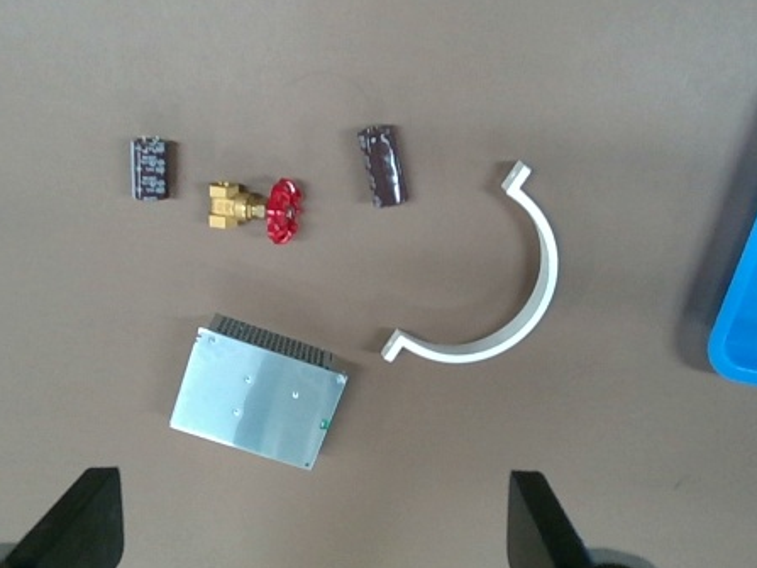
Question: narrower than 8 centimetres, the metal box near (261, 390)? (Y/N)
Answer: N.

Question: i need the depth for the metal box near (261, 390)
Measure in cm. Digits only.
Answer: 55.4

